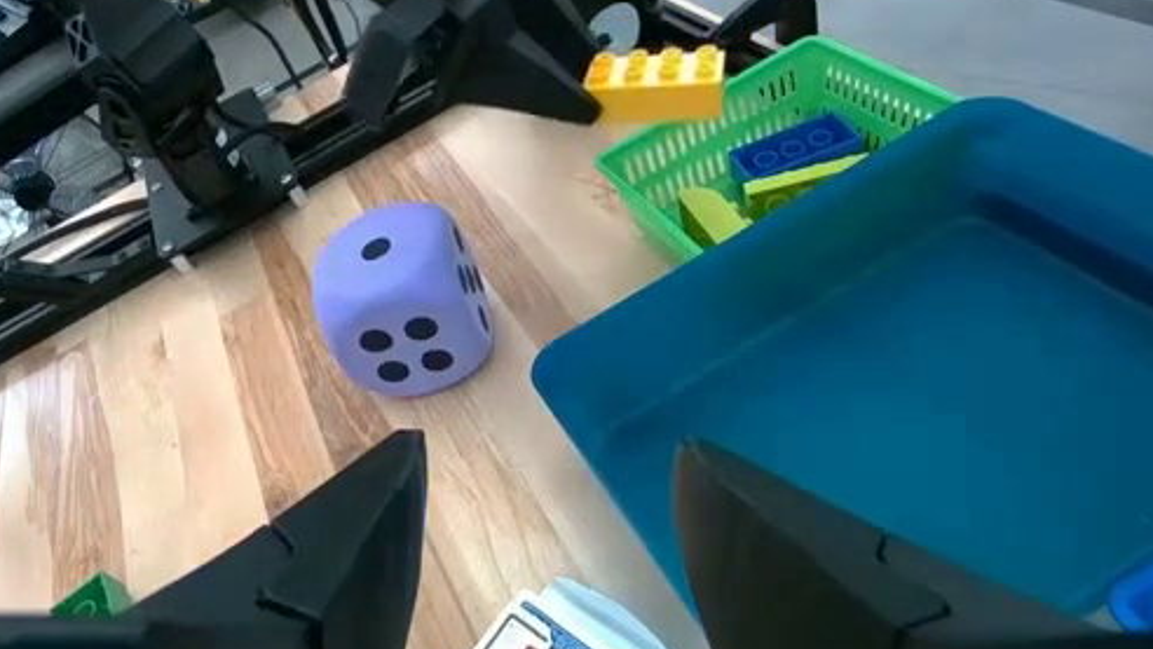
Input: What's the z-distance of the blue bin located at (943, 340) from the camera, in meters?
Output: around 0.346 meters
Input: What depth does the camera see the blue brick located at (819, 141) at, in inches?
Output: around 16.8 inches
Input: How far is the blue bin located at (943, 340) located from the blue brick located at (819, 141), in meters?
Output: around 0.140 meters
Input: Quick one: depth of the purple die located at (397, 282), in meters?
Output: around 0.379 meters
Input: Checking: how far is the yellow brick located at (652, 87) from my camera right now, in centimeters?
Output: around 34.9 centimeters
